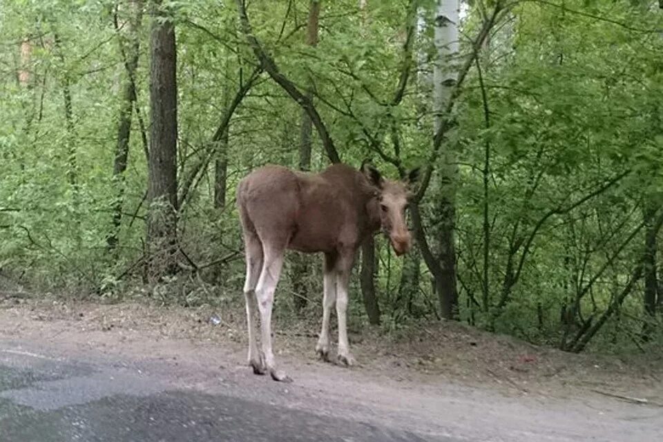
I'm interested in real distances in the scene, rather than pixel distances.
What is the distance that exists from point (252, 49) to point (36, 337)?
15.1 ft

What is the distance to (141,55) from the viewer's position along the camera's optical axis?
1717 centimetres

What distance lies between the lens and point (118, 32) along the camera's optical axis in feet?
54.1

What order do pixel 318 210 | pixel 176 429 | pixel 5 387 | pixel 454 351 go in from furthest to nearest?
pixel 454 351
pixel 318 210
pixel 5 387
pixel 176 429

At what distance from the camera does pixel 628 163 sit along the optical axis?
10312 mm

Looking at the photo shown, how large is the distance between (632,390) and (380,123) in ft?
14.1

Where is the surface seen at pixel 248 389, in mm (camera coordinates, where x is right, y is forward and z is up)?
(-687, 6852, -1389)

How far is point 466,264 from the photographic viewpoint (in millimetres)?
14148

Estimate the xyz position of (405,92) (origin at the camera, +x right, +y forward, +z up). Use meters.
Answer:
(1.04, 11.60, 1.79)

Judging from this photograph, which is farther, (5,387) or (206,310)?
(206,310)

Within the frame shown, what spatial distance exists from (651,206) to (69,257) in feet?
30.6

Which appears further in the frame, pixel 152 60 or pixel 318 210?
pixel 152 60

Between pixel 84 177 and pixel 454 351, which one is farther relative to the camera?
pixel 84 177

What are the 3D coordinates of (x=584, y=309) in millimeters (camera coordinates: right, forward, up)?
(4440, 14555, -1545)

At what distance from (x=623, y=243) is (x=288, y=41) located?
6.11 m

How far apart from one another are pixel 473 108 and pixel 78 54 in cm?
1041

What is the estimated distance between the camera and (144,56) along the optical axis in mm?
17234

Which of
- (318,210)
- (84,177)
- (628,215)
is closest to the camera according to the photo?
(318,210)

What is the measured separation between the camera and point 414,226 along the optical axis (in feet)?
37.9

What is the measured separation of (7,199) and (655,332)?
444 inches

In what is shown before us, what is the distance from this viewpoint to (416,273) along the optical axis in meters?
12.4

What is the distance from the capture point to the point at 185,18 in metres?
11.2

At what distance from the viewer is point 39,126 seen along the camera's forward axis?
707 inches
